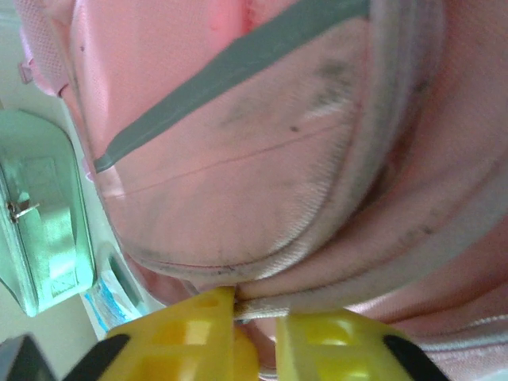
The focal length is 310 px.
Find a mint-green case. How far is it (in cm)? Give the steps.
Pixel: (46, 258)
Endpoints: (47, 121), (47, 308)
Apparent size = 308 − 121 = 187 px
Physical size ≈ 25.0 cm
Depth = focal length × physical size ÷ apparent size = 310 × 25.0 ÷ 187 = 41.4 cm
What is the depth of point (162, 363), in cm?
6.0
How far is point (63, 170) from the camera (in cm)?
38.6
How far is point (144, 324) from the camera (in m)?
0.068
